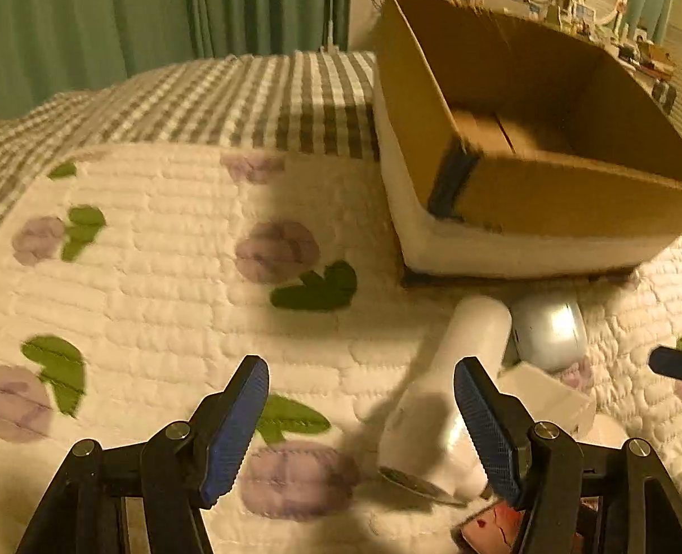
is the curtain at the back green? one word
Yes
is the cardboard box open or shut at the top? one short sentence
The cardboard box is open at the top.
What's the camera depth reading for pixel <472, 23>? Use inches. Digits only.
7.9
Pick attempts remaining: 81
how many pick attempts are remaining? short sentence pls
There are 81 pick attempts remaining.
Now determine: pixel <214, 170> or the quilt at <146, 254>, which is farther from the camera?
pixel <214, 170>
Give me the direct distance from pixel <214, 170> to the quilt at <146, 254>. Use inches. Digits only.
3.0
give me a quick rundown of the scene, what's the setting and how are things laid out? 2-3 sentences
Looks like a bedroom, with the work area on top of a bed. A few pale items are bunched together on the right, partly behind the gripper's right finger. The left side is mostly clear.
